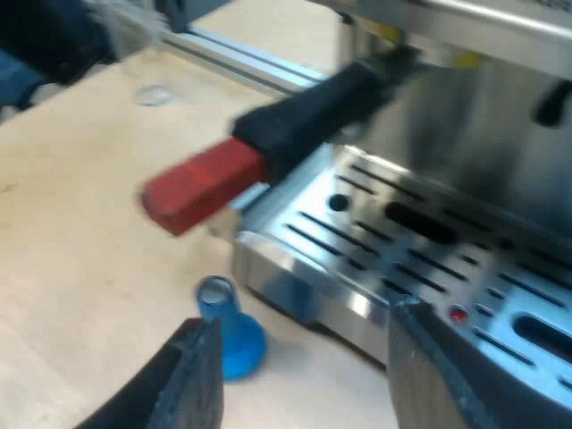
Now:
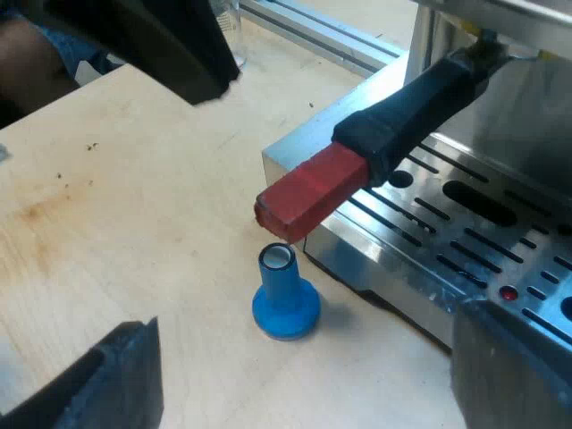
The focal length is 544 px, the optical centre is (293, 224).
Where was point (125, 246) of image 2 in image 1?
[48, 292]
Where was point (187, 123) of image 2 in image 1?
[114, 159]
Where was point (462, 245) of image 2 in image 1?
[406, 266]
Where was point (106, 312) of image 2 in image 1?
[28, 367]
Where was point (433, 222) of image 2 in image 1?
[375, 245]
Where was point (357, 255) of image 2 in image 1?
[300, 283]
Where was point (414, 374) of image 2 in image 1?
[367, 406]
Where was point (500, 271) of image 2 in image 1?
[445, 290]
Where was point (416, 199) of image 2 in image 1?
[357, 222]
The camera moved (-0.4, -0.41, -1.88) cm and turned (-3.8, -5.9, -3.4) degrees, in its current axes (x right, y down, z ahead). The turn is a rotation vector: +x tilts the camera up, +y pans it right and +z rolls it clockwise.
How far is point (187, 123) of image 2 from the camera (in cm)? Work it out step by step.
Match in image 1: (114, 159)
Lens distortion: small
Without the rotation = (114, 159) rotated by (3.8, 5.9, 3.4) degrees = (178, 116)
Shift in x = 178 - 187 = -9 px, too small to triangulate
Estimated depth ≈ 56.3 cm
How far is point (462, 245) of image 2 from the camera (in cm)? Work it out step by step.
Match in image 1: (406, 266)
Lens distortion: small
Without the rotation = (406, 266) rotated by (3.8, 5.9, 3.4) degrees = (464, 239)
Shift in y = 239 - 245 = -6 px, too small to triangulate
Estimated depth ≈ 36.6 cm
